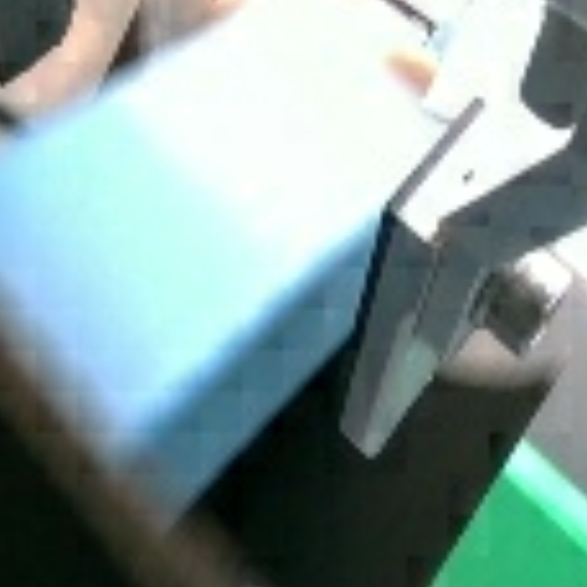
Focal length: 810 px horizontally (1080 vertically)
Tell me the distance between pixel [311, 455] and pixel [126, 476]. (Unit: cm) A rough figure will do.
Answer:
9 centimetres
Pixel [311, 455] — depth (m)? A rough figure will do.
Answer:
0.18 metres
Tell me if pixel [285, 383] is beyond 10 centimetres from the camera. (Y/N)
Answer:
Y
